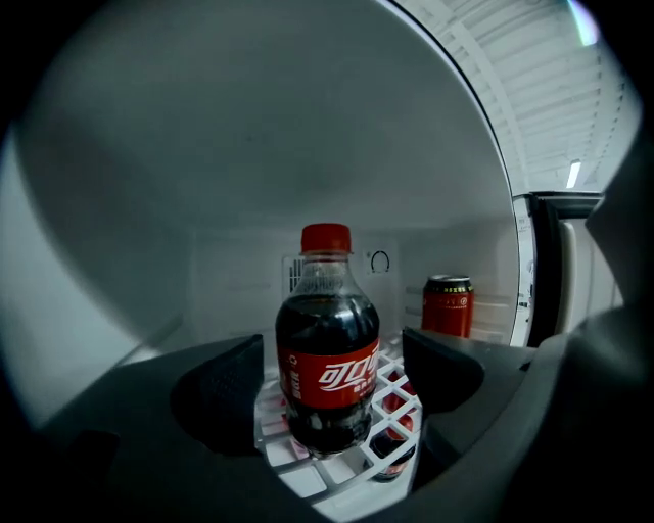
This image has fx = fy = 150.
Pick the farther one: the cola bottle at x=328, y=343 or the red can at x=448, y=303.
the red can

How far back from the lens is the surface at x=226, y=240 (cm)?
about 15.9cm

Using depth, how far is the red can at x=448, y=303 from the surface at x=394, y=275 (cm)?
about 14.4cm

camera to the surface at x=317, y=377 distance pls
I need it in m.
about 0.062m

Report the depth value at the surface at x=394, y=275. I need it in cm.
about 28.7cm

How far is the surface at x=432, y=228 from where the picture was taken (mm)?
about 210mm

